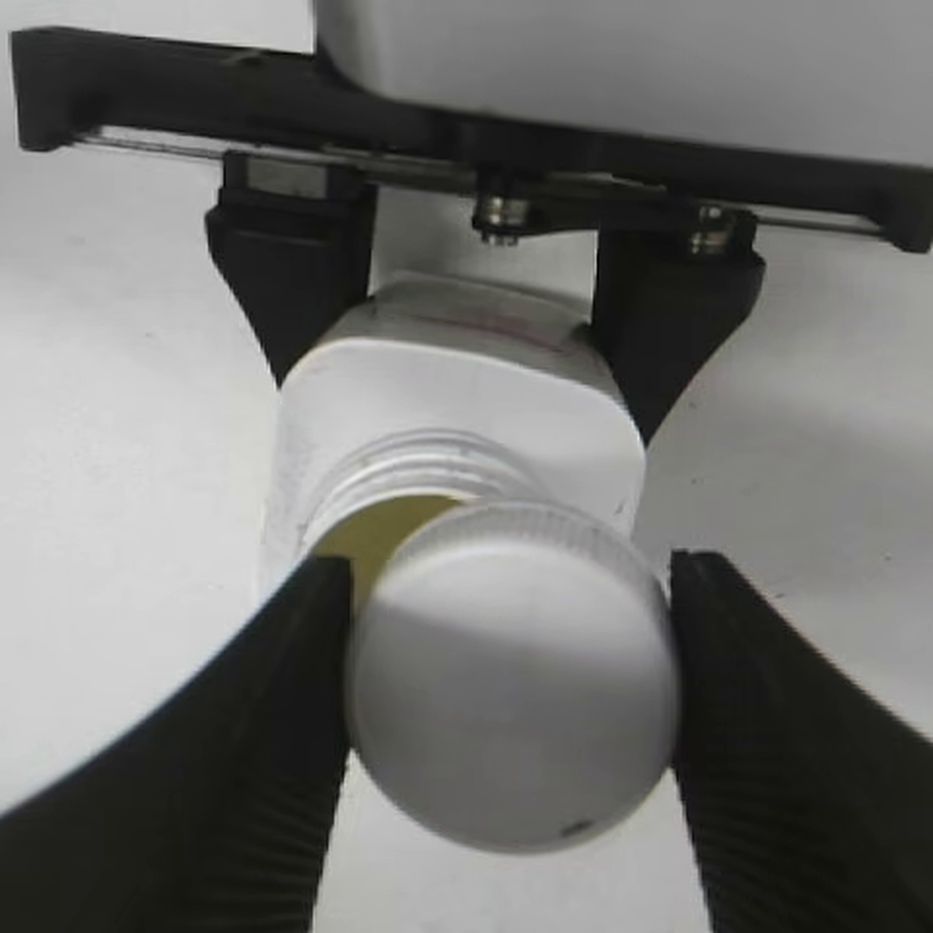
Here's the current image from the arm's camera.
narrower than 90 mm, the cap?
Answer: yes
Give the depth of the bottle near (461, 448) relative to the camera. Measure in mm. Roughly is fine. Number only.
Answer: 136
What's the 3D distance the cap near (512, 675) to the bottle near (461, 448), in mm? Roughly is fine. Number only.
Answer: 39
